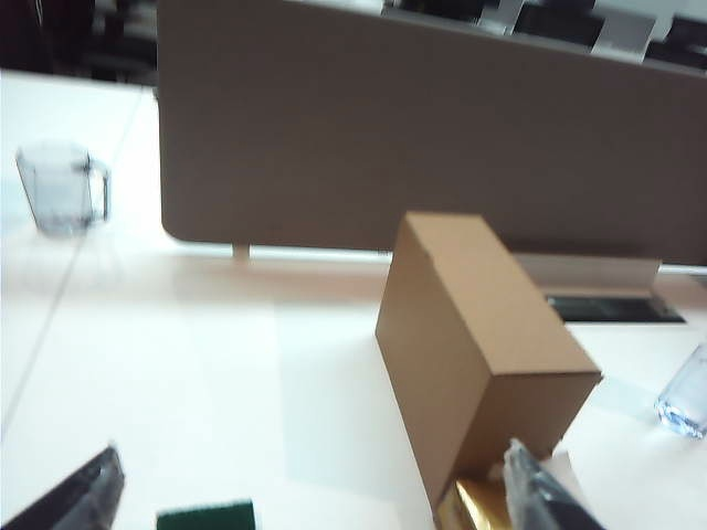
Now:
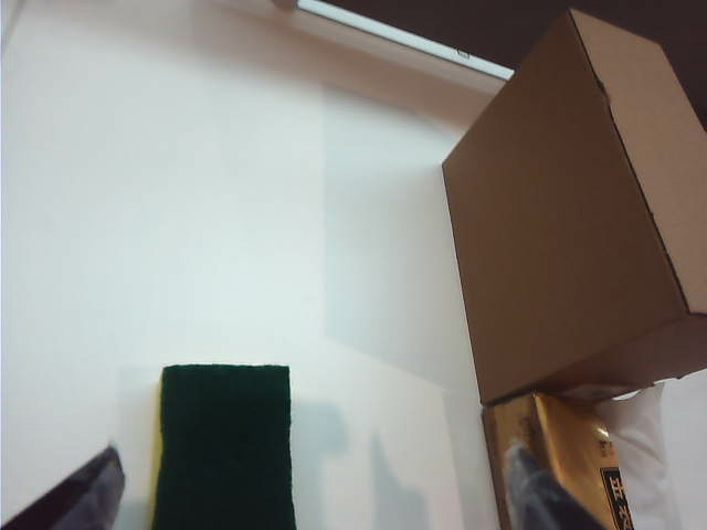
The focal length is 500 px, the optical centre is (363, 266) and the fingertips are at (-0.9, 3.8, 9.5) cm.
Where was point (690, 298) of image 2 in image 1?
[493, 367]
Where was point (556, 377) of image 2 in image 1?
[462, 461]
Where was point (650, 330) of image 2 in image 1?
[483, 397]
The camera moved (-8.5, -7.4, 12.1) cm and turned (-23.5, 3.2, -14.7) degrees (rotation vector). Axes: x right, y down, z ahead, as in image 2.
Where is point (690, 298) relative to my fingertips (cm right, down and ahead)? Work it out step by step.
Match in image 1: (493, 367)
Lens distortion: small
Corrected for the turn = (493, 367) rotated by (23.5, -3.2, 14.7) degrees = (459, 187)
Disparity in x = 459 − 690 = -231 px
Pixels from centre = 459 − 363 = 96 px
Depth = (focal length × move right − pixels from centre × move ahead) / disparity = (500 × (-8.5) − 96 × 12.1) / (-231) = (-4250 − 1161.6) / (-231) = -5411.6 / (-231) = 23.4 cm
Right of the camera = (x − centre x) × depth / focal length = (690 − 363) × 23.4 / 500 = 15.3 cm
Down from the camera = (y − centre y) × depth / focal length = (298 − 266) × 23.4 / 500 = 1.5 cm
Offset = (right, down, depth) − fingertips = (15.3, 1.5, 23.4) − (-0.9, 3.8, 9.5) = (16.2, -2.3, 13.9) cm
Between the fingers? no
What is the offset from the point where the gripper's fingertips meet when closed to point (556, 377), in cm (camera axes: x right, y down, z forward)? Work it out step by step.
Match in image 1: (462, 461)
Lens distortion: small
Corrected for the turn = (462, 461) rotated by (23.5, -3.2, 14.7) degrees = (404, 262)
Disparity in x = 404 − 556 = -152 px
Pixels from centre = 404 − 363 = 41 px
Depth = (focal length × move right − pixels from centre × move ahead) / disparity = (500 × (-8.5) − 41 × 12.1) / (-152) = (-4250 − 496.1) / (-152) = -4746.1 / (-152) = 31.2 cm
Right of the camera = (x − centre x) × depth / focal length = (556 − 363) × 31.2 / 500 = 12.0 cm
Down from the camera = (y − centre y) × depth / focal length = (377 − 266) × 31.2 / 500 = 6.9 cm
Offset = (right, down, depth) − fingertips = (12.0, 6.9, 31.2) − (-0.9, 3.8, 9.5) = (12.9, 3.1, 21.7) cm
Between the fingers? no
